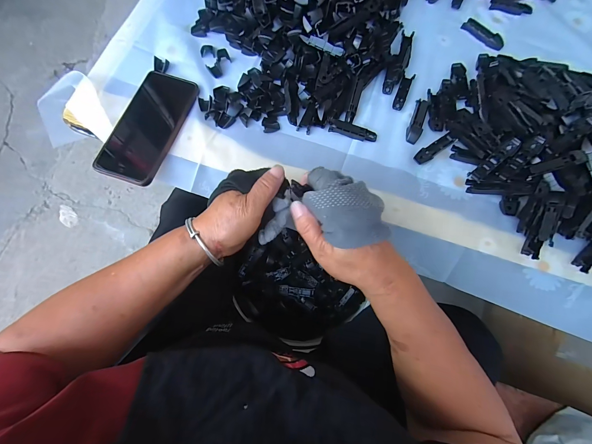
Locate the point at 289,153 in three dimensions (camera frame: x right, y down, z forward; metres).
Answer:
(-0.008, -0.094, 0.390)

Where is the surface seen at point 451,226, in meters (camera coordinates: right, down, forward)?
(0.197, 0.007, 0.354)

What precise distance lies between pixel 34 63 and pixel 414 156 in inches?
50.15

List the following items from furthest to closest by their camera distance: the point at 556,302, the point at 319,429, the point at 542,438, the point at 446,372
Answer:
1. the point at 542,438
2. the point at 556,302
3. the point at 446,372
4. the point at 319,429

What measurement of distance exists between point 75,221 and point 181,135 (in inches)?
26.22

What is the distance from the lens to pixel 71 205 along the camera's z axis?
32.82 inches

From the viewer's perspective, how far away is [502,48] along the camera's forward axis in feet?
1.436

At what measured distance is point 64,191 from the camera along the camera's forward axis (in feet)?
2.773

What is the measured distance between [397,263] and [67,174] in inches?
39.65

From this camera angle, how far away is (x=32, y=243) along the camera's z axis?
0.787m

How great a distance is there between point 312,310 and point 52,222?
2.691ft

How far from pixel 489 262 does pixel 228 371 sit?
1.062ft

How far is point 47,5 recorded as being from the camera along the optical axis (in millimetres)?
997

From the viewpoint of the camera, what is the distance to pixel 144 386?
195 mm

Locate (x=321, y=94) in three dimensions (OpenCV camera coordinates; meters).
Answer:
(0.034, -0.167, 0.372)

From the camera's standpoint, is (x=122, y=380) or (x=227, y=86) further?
(x=227, y=86)

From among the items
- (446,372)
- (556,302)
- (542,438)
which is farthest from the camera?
(542,438)

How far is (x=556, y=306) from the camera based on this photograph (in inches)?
13.03

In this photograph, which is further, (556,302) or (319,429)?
(556,302)

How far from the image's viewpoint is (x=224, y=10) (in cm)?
43.7

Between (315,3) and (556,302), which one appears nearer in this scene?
(556,302)

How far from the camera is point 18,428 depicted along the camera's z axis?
5.70 inches

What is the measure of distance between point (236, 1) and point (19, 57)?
1.016 meters
